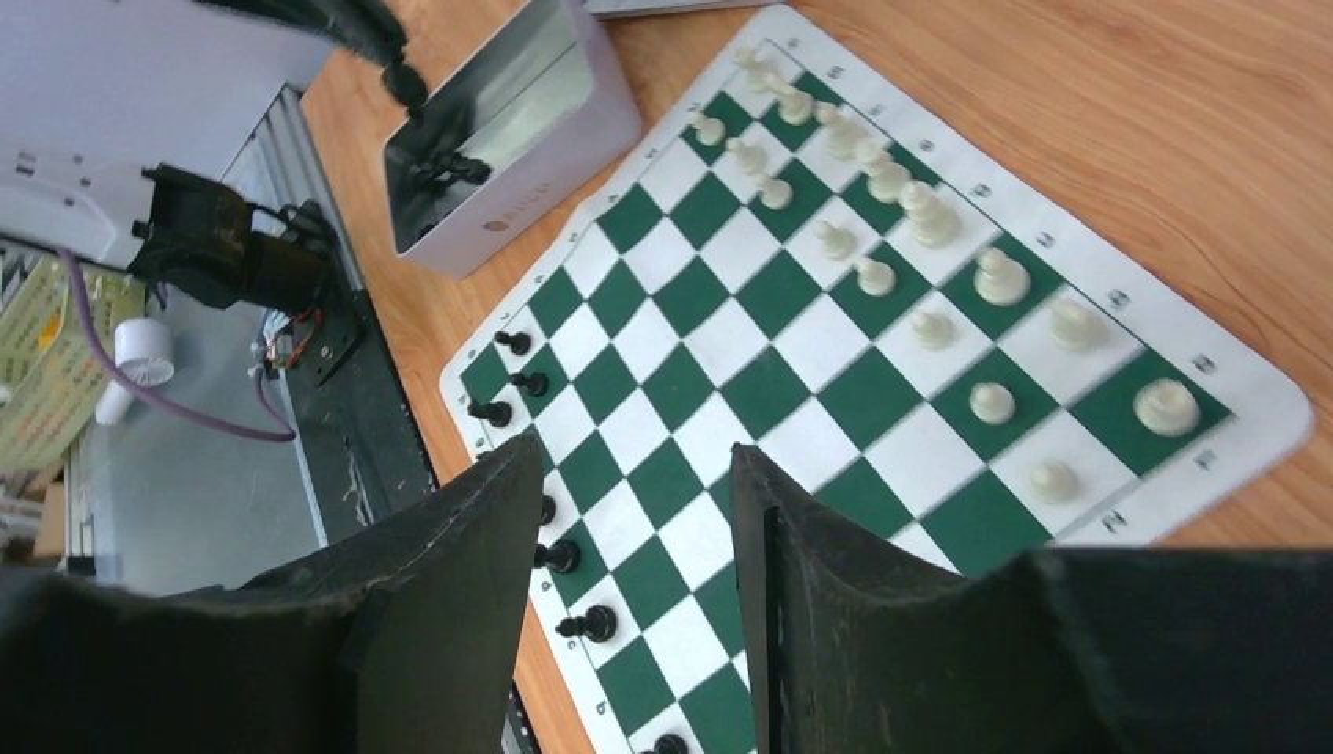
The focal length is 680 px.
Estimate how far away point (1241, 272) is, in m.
0.245
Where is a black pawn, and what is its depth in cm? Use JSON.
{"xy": [594, 627], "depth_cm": 35.7}
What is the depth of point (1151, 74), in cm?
27.6
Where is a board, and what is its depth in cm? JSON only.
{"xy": [714, 341], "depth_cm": 36.5}
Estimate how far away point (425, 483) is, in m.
0.476
